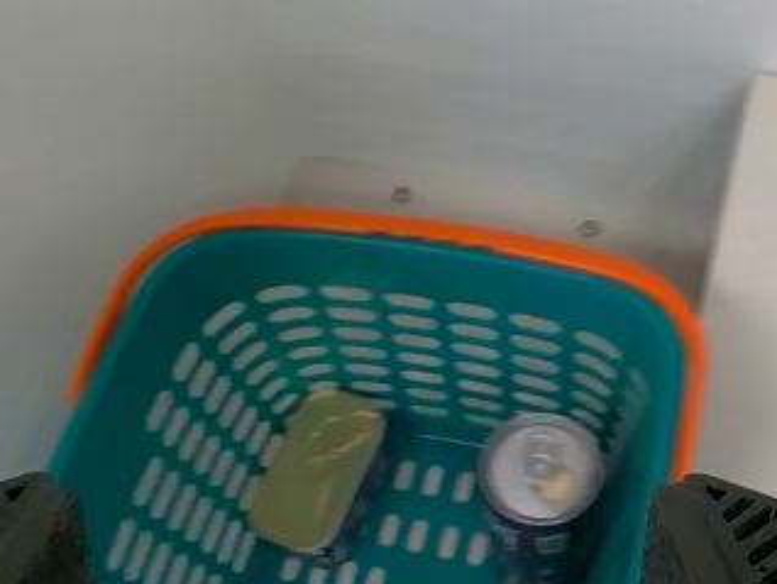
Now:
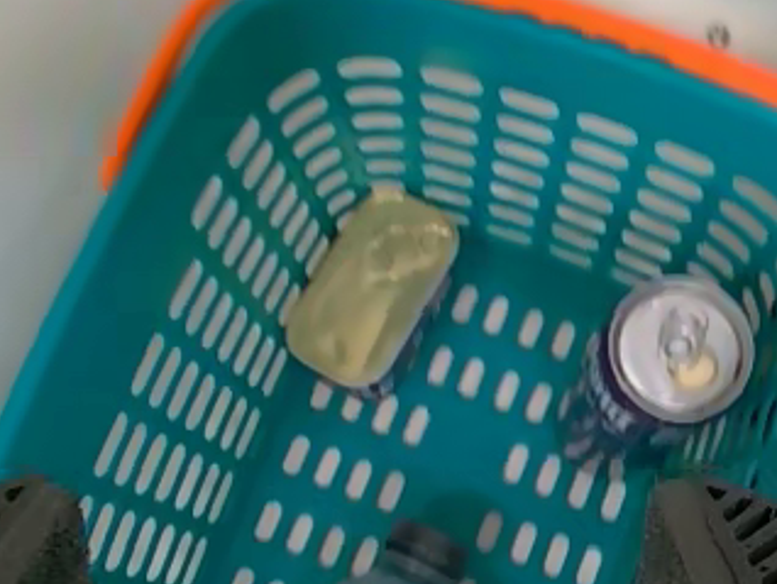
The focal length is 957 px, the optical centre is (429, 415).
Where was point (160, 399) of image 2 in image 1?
[135, 574]
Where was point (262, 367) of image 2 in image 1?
[231, 547]
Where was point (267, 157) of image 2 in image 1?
[209, 372]
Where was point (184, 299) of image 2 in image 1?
[148, 489]
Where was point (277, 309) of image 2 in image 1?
[238, 496]
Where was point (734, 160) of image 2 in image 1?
[568, 317]
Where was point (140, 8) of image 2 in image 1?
[107, 275]
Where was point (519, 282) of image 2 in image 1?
[447, 450]
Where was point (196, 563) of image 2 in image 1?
out of view
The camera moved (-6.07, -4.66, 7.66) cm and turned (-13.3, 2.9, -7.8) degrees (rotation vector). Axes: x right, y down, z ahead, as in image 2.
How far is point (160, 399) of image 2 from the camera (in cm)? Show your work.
Match in image 1: (135, 574)
Lens distortion: small
Without the rotation = (135, 574) rotated by (13.3, -2.9, 7.8) degrees = (79, 307)
Shift in y = 307 - 399 = -92 px
Pixels from centre = 307 - 415 = -108 px
Depth = (focal length * move down - pixels from centre * move ahead) / shift = (957 * (-4.66) - (-108) * 7.66) / (-92) = (-4459.62 - (-827.28)) / (-92) = -3632.34 / (-92) = 39.5 cm
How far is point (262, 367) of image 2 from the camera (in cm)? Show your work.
Match in image 1: (231, 547)
Lens distortion: small
Without the rotation = (231, 547) rotated by (13.3, -2.9, 7.8) degrees = (179, 293)
Shift in x = 179 - 262 = -83 px
Pixels from centre = 179 - 429 = -250 px
Depth = (focal length * move right - pixels from centre * move ahead) / shift = (957 * (-6.07) - (-250) * 7.66) / (-83) = (-5808.99 - (-1915)) / (-83) = -3893.99 / (-83) = 46.9 cm
